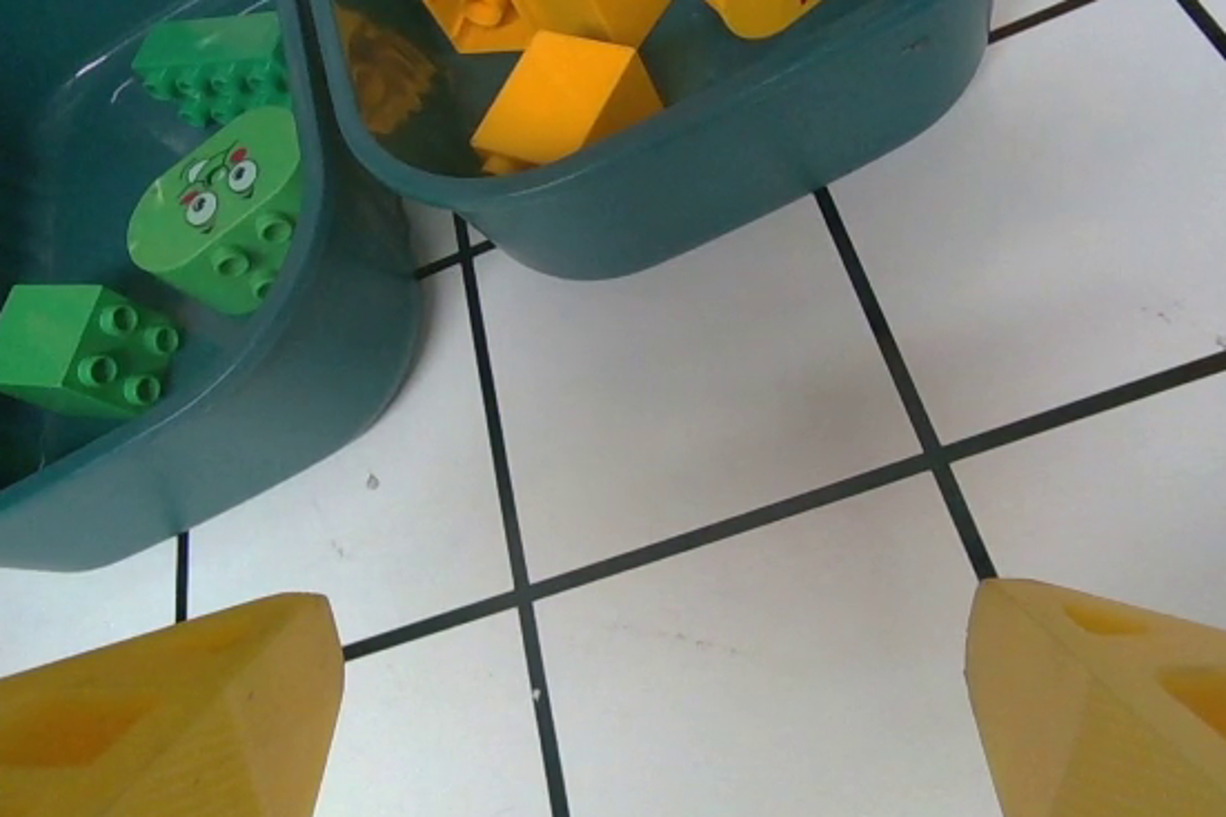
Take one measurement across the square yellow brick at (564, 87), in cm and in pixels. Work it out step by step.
Real span ≈ 4.5 cm
Endpoints: (479, 128), (638, 53)
Span in pixels = √((638 - 479)² + (128 - 53)²) = 176 px
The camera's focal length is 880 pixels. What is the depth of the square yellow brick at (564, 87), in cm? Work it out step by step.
Depth = focal length · real span / span in pixels = 880 · 4.5 / 176 = 22.5 cm
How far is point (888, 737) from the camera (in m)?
0.17
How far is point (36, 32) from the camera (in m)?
0.34
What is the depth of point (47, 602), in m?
0.26
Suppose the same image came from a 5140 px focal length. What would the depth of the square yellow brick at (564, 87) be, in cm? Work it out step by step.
Depth = focal length · real span / span in pixels = 5140 · 4.5 / 176 = 131.4 cm
